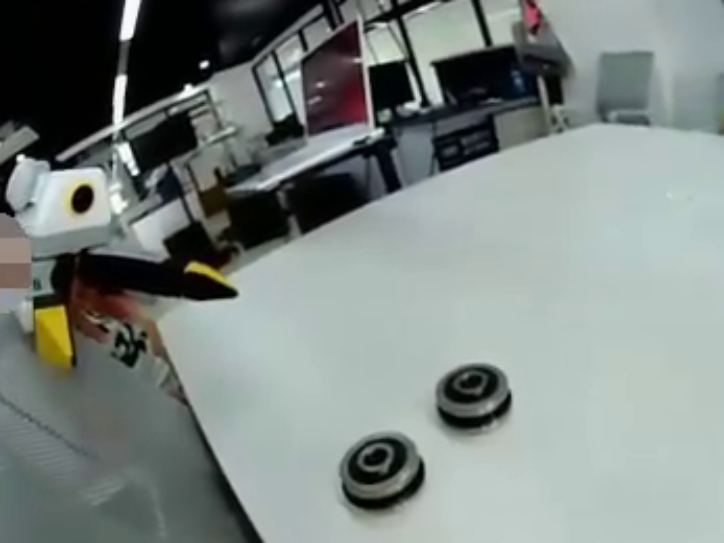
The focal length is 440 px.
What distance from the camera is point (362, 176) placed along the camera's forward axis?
244.8 cm

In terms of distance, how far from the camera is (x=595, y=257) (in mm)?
366

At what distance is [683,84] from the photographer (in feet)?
5.22

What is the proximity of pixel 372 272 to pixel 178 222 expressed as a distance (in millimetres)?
3419

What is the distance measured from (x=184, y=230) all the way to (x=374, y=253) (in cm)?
337.4

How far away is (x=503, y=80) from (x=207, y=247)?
262.1 cm

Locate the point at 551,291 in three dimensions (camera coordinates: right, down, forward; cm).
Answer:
(15.2, 1.2, 33.3)

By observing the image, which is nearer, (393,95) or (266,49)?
(393,95)

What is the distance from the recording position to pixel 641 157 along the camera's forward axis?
65.4 cm

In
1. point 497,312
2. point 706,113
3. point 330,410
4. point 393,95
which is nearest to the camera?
point 330,410

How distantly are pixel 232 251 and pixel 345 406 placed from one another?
3630 mm

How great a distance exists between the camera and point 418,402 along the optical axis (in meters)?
0.26

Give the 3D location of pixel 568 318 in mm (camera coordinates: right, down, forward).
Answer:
(149, 30, 293)

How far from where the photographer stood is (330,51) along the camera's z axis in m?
0.85

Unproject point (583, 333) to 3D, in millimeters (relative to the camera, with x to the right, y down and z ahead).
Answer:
(151, 37, 273)

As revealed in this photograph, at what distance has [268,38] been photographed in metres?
4.54

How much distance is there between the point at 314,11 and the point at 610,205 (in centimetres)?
458.6

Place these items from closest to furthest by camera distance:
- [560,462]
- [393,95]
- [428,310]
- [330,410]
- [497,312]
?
[560,462] < [330,410] < [497,312] < [428,310] < [393,95]

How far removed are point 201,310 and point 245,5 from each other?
4209 mm

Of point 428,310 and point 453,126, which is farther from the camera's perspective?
point 453,126

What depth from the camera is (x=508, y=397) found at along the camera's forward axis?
0.731 ft

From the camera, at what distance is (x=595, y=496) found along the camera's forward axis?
6.32 inches

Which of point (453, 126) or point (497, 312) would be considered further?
point (453, 126)
